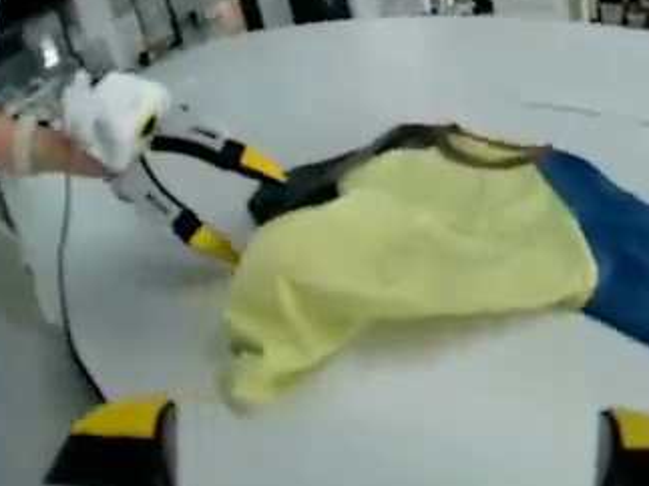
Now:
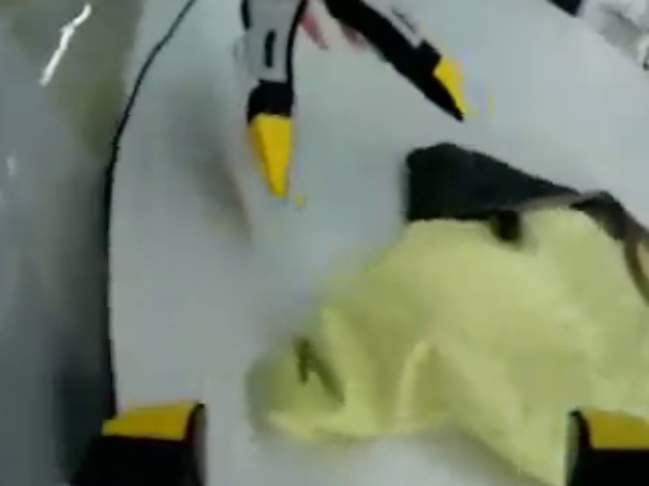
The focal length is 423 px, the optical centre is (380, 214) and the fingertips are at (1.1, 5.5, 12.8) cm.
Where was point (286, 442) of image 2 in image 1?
[261, 407]
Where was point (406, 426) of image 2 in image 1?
[326, 345]
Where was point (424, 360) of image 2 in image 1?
[295, 296]
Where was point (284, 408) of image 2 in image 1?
[236, 382]
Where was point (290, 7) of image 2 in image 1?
[140, 172]
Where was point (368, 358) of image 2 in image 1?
[272, 321]
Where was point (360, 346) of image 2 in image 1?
[261, 318]
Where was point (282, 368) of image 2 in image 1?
[229, 364]
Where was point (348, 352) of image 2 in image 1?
[255, 326]
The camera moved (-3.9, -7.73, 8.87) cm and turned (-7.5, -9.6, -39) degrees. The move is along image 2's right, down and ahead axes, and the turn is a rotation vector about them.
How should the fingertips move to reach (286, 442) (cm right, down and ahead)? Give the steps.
Same point in image 1: (261, 407)
Lens distortion: too large to triangulate
Depth ≈ 17.5 cm
Right of the camera ≈ -4.4 cm
Down from the camera ≈ 10.8 cm
Offset = (right, down, depth) - fingertips = (-4.4, 10.8, 17.5) - (1.1, 5.5, 12.8) = (-5.5, 5.3, 4.7) cm
Between the fingers? no
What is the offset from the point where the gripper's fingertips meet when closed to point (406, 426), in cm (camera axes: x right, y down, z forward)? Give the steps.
Same point in image 1: (326, 345)
Lens distortion: too large to triangulate
Depth ≈ 18.1 cm
Right of the camera ≈ 1.2 cm
Down from the camera ≈ 10.0 cm
Offset = (right, down, depth) - fingertips = (1.2, 10.0, 18.1) - (1.1, 5.5, 12.8) = (0.1, 4.5, 5.3) cm
Between the fingers? no
